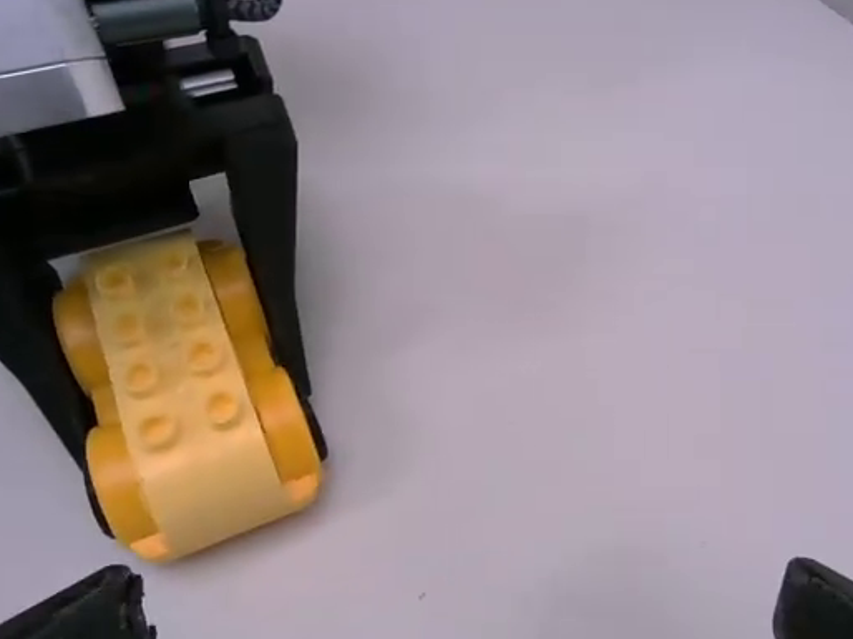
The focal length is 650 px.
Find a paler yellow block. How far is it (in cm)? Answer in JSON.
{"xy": [201, 453], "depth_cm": 16.3}
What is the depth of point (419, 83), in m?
0.306
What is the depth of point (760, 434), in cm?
22.0
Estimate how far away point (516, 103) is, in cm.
30.4
